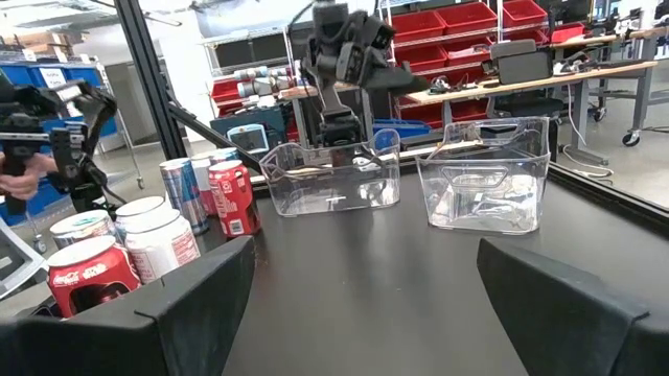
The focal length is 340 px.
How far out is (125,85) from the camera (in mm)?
3838

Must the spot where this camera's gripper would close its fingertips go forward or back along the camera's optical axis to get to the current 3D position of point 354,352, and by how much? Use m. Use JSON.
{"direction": "forward", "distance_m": 0.197}

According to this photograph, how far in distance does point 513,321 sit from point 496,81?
297.5 cm

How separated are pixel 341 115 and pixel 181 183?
13.28 inches

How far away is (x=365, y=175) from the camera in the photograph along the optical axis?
59.7 centimetres

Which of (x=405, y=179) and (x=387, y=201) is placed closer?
(x=387, y=201)

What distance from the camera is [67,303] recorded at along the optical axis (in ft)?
0.952

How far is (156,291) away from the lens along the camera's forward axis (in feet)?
0.218

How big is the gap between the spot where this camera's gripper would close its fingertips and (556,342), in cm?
5.4

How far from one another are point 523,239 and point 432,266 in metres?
0.129

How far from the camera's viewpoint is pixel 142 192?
325.5 centimetres

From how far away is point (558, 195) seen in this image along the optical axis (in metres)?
0.534

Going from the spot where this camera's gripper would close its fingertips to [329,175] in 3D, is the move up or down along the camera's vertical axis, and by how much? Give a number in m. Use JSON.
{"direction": "up", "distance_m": 0.046}

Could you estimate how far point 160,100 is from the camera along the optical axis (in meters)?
0.692

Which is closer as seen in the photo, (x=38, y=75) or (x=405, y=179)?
(x=405, y=179)

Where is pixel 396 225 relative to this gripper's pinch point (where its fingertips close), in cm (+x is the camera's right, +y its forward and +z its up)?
(8.8, 42.3, -3.5)

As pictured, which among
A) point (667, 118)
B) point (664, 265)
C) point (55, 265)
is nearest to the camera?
point (55, 265)

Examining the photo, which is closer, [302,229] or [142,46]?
[302,229]

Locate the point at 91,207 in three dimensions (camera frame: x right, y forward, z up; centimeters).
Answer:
(-58.2, 80.0, -3.9)

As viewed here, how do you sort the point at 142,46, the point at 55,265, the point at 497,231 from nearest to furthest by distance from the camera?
1. the point at 55,265
2. the point at 497,231
3. the point at 142,46

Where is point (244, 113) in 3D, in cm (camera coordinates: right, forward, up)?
(-72.4, 270.3, 62.6)

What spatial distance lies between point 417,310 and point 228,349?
0.958 feet

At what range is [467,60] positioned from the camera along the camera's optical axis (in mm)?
3089

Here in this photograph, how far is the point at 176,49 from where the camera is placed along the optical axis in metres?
4.074

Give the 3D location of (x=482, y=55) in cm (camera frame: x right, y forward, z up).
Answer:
(135.8, 306.9, 124.1)

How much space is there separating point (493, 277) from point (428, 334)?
0.244 m

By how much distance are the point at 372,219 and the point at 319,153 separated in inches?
6.17
